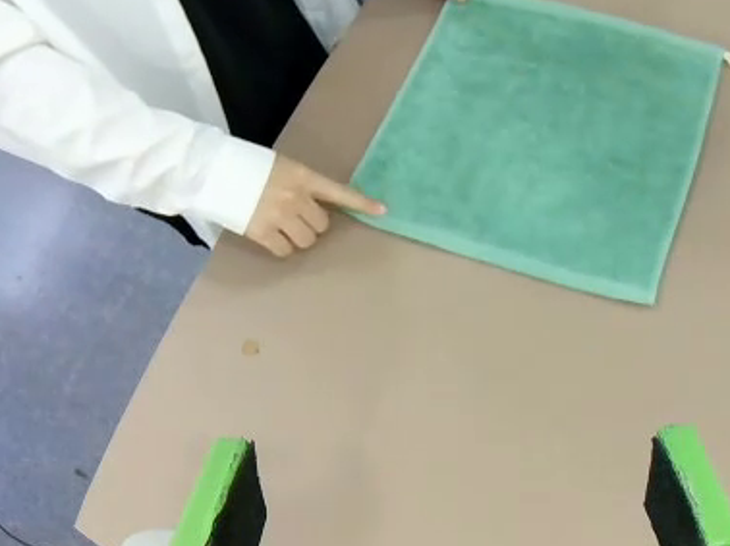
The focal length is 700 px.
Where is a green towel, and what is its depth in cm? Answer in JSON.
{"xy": [537, 147], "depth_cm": 73.1}
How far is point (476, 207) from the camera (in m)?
0.711
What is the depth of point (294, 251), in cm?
72.0
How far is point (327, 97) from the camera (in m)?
0.804
